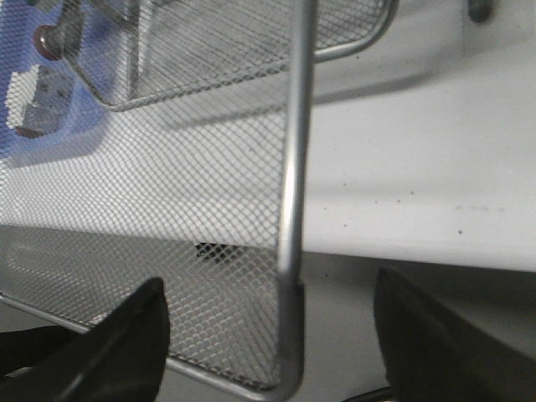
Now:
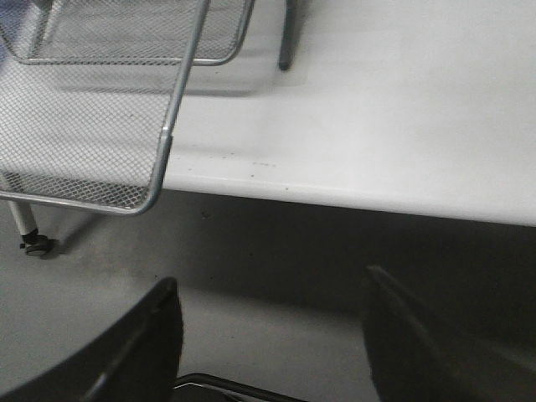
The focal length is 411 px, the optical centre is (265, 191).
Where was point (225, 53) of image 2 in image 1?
[369, 25]
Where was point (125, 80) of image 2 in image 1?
[235, 102]
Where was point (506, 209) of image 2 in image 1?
out of view
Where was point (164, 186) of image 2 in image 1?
[312, 251]
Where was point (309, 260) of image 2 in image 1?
hidden
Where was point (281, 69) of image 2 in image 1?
[476, 20]
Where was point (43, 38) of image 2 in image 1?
[139, 69]
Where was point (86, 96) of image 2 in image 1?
[196, 133]
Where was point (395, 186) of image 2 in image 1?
out of view
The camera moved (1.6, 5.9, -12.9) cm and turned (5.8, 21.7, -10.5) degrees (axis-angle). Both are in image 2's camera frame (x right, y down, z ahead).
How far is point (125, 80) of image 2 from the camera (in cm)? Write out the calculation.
Same point in image 1: (235, 102)
Lens distortion: small
With the camera's turn undone = (235, 102) rotated by (-5.8, -21.7, 10.5) degrees = (84, 119)
Disparity in x = 84 − 125 = -41 px
Pixels from centre = 84 − 265 = -181 px
Depth = (focal length × move right − pixels from centre × move ahead) / disparity = (411 × 1.6 − (-181) × (-12.9)) / (-41) = (657.6 − 2334.9) / (-41) = -1677.3 / (-41) = 40.9 cm
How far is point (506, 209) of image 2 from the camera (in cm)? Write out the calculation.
Same point in image 1: out of view, so can't triangulate
Depth ≈ 28.3 cm
